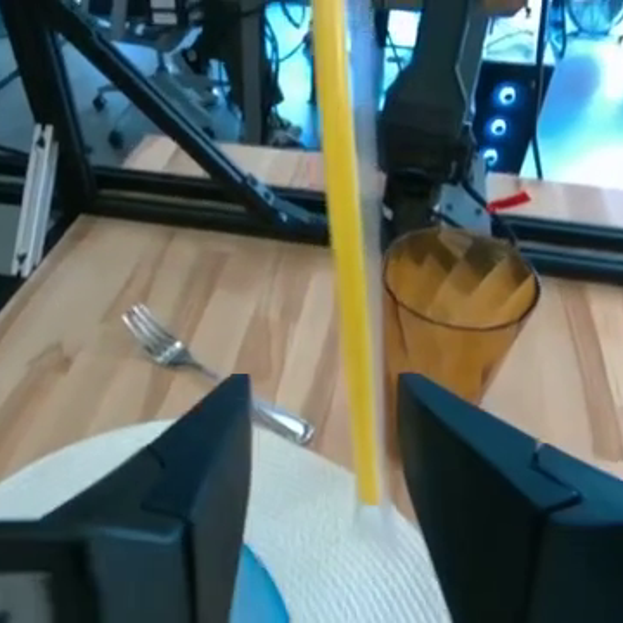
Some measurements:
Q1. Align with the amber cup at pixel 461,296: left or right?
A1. right

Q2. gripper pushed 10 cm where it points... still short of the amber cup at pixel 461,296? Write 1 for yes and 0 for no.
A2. 1

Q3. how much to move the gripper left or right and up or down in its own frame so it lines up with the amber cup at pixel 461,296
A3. right: 10.0 cm / down: 6.1 cm

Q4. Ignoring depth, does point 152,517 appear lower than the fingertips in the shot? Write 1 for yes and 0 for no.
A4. 1

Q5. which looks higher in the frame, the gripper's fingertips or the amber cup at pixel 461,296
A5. the amber cup at pixel 461,296

